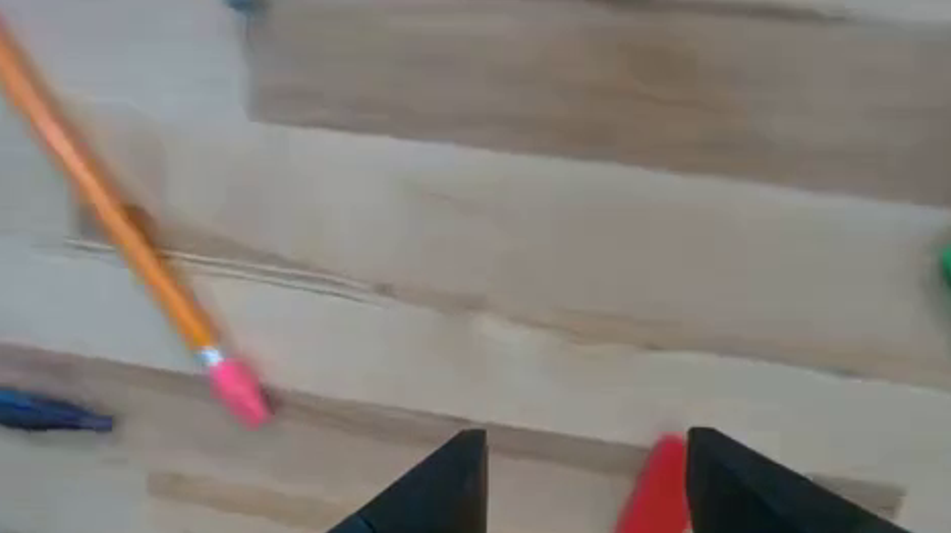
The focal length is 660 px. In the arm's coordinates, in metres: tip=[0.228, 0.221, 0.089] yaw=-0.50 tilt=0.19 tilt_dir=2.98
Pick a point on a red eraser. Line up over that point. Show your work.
Red eraser: at (652, 497)
Going straight down, the gripper lands at: (628, 273)
Gap right in the picture ≈ 0.014 m
Gap up in the picture ≈ -0.077 m
Picture right, in the arm's axes = (cos(yaw), sin(yaw)) = (cos(-0.50), sin(-0.50)) = (0.878, -0.479)
Picture up, in the arm's axes = (-sin(yaw), cos(yaw)) = (0.479, 0.878)
Move = gap right × picture right + gap up × picture up = 0.014 × (0.878, -0.479) + (-0.077) × (0.479, 0.878) = (-0.025, -0.074) m
Goal = tip + move = (0.228, 0.221) + (-0.025, -0.074) = (0.203, 0.147) m
Distance to move = √((-0.025)² + (-0.074)²) = 0.078 m
Lined up before the move (within 0.02 m)? 0.078 ≥ 0.02, so no
